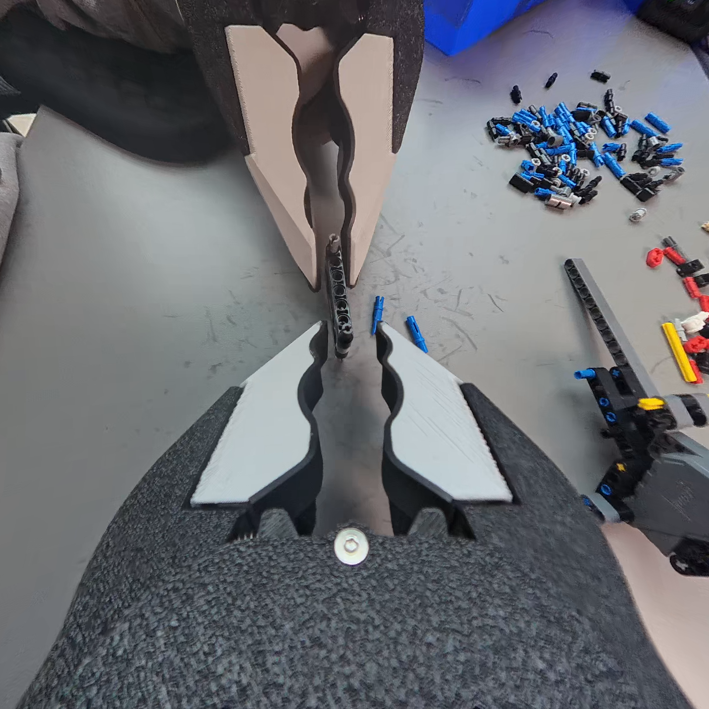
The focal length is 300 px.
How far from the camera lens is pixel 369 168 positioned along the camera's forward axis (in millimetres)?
139

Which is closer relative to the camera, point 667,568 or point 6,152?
point 667,568

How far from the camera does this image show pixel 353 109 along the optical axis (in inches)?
5.09

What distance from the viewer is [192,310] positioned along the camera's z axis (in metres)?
0.166

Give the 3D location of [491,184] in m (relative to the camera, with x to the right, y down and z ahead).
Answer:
(0.104, -0.128, 0.225)

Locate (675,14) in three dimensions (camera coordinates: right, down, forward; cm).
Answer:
(33.8, -35.7, 31.2)

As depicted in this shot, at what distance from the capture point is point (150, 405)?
14.8 cm

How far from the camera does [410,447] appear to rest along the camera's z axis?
0.244 feet

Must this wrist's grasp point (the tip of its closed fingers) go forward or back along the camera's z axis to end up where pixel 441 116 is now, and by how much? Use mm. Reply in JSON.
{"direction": "forward", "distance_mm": 89}

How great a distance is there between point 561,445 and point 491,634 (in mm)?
157

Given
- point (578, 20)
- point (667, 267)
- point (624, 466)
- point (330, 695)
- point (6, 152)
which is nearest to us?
point (330, 695)

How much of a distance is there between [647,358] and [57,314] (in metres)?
0.347

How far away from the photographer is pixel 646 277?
0.696ft

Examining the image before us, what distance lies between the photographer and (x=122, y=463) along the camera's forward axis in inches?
5.45

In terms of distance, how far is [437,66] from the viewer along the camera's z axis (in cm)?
26.2

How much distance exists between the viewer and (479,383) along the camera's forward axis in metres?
0.172

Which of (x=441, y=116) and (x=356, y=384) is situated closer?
(x=356, y=384)

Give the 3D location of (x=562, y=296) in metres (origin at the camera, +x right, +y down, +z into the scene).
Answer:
(0.139, -0.039, 0.199)

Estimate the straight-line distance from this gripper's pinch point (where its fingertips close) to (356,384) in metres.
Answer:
0.033

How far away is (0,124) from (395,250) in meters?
0.270

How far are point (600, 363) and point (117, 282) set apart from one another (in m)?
0.290

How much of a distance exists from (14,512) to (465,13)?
0.420 meters

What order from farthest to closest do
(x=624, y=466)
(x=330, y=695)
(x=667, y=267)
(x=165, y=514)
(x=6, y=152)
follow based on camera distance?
(x=667, y=267) > (x=6, y=152) > (x=624, y=466) > (x=165, y=514) > (x=330, y=695)

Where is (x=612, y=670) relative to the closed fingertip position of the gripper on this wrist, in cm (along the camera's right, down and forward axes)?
(3.4, 5.6, -11.3)

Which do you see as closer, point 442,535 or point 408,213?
point 442,535

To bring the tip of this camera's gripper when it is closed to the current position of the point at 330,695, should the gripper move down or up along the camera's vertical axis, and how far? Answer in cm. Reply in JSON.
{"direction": "down", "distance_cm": 5.7}

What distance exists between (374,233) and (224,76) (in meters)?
0.108
